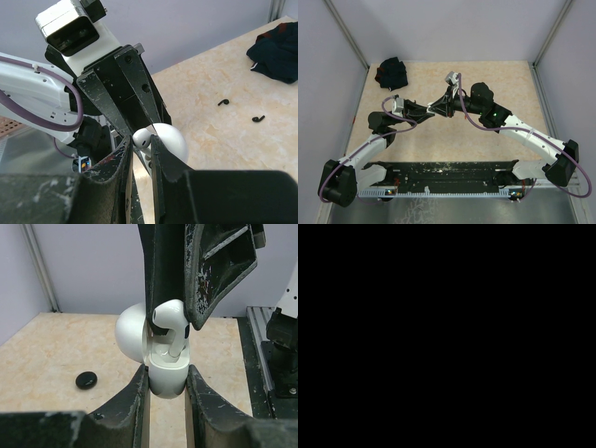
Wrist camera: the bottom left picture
camera depth of the charging case located at (166, 373) - 11 cm.
the lid located at (129, 333) vs the surface at (267, 269) nearer - The lid located at (129, 333).
the surface at (161, 419) range from camera - 47 cm.
line length the lid located at (129, 333) to the surface at (161, 419) - 39 cm.
the charging case located at (166, 373) to the surface at (37, 406) dist - 50 cm.
camera depth of the surface at (272, 397) - 48 cm.
